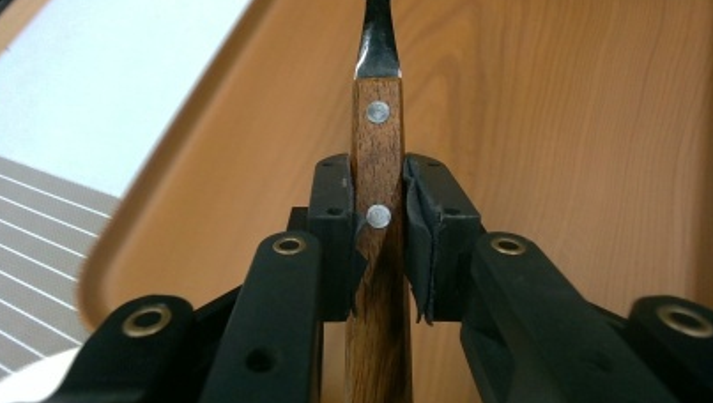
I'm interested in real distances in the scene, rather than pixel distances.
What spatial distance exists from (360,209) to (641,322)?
63 mm

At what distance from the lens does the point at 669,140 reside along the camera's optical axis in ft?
0.563

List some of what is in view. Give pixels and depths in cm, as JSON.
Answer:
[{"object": "wooden handle", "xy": [374, 211], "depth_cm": 10.2}]

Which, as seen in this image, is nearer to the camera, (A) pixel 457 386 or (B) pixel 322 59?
(A) pixel 457 386

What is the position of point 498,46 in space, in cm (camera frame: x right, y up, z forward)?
(7.8, 8.5, 21.1)

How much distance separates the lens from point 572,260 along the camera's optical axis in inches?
6.21

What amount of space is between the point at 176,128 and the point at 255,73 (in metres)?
0.059

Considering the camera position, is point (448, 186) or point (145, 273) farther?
point (145, 273)

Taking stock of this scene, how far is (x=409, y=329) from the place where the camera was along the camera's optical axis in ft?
0.315

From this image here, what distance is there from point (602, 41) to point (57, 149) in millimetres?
340

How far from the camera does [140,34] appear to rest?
293mm

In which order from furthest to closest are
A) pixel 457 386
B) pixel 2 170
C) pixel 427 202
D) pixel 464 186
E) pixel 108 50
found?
pixel 108 50
pixel 2 170
pixel 464 186
pixel 457 386
pixel 427 202

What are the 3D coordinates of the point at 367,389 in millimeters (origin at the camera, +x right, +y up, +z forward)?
(3, -45, 91)

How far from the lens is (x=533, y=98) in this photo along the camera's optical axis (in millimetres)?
193

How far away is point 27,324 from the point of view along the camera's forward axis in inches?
7.89

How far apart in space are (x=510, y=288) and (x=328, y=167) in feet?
0.199

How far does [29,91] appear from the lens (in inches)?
11.47

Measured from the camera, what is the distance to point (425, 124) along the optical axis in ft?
0.652
